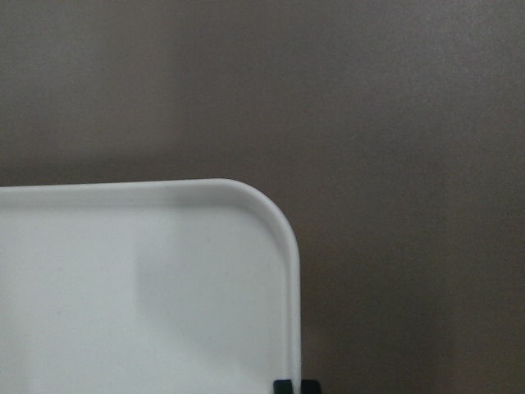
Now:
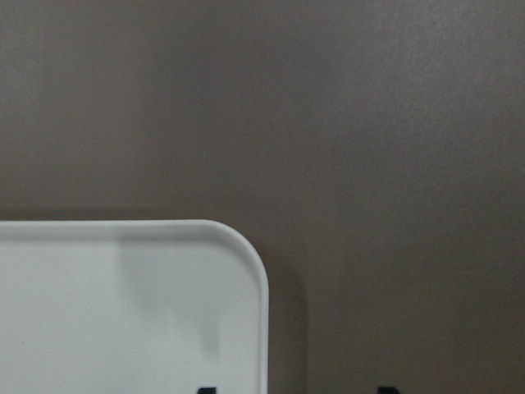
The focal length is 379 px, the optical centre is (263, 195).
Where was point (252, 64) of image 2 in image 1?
[321, 14]
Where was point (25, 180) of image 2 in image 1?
[98, 135]
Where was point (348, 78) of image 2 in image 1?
[422, 24]
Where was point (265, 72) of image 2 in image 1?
[335, 22]
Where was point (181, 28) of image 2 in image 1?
out of view
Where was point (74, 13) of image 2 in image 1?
out of view
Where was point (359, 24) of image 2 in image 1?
out of view
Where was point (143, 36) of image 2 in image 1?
out of view
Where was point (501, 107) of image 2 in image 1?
out of view
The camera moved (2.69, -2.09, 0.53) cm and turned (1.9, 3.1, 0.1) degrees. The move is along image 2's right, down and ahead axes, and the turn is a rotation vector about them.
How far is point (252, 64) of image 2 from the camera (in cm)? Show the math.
In image 1: (321, 14)
Lens distortion: small
With the camera's turn undone = (321, 14) rotated by (-1.9, -3.1, -0.1) degrees = (299, 30)
Parallax in x = 299 − 252 = 47 px
Pixels from centre = 299 − 263 = 36 px
Depth = (focal length × move right − pixels from centre × move ahead) ÷ parallax = (379 × 2.69 − 36 × 0.53) ÷ 47 = (1019.51 − 19.08) ÷ 47 = 1000.43 ÷ 47 = 21.3 cm
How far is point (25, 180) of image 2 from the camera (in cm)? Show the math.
In image 1: (98, 135)
Lens distortion: small
With the camera's turn undone = (98, 135) rotated by (-1.9, -3.1, -0.1) degrees = (74, 147)
Parallax in x = 74 − 25 = 49 px
Pixels from centre = 74 − 263 = -189 px
Depth = (focal length × move right − pixels from centre × move ahead) ÷ parallax = (379 × 2.69 − (-189) × 0.53) ÷ 49 = (1019.51 − (-100.17)) ÷ 49 = 1119.68 ÷ 49 = 22.9 cm
